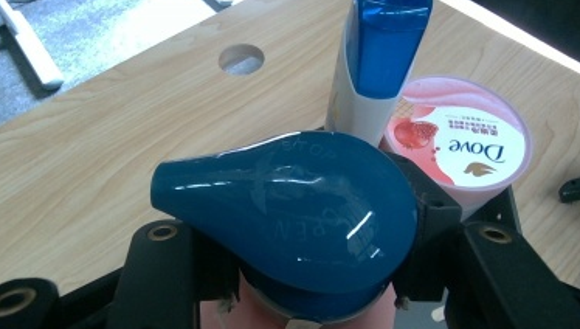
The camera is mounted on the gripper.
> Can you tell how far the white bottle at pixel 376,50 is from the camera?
Around 14 centimetres.
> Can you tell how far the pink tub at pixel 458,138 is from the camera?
Around 22 centimetres.
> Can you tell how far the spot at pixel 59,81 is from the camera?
Around 118 centimetres.
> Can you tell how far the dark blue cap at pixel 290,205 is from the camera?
Around 7 centimetres.
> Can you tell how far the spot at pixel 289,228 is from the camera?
Around 7 centimetres.
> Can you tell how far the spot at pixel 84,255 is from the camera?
Around 25 centimetres.
